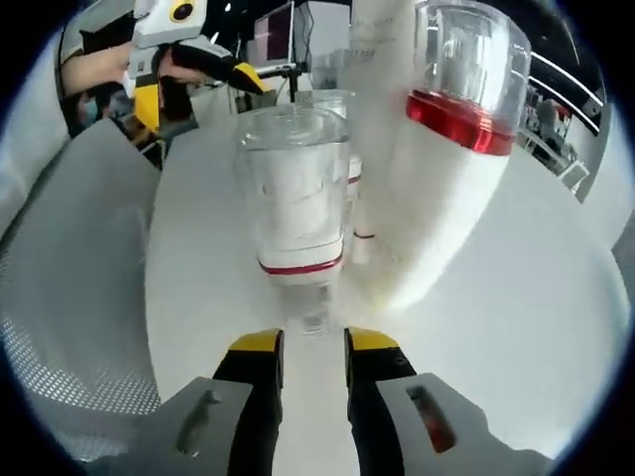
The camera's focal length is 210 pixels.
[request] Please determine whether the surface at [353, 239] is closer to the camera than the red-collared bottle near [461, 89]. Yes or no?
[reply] No.
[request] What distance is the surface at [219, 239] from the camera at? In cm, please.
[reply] 18.6 cm.
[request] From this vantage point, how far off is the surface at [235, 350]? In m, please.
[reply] 0.079 m.
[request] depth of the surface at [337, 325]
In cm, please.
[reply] 13.1 cm.
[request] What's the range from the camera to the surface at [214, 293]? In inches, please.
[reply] 5.8 in.
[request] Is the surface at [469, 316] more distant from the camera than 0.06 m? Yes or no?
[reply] Yes.
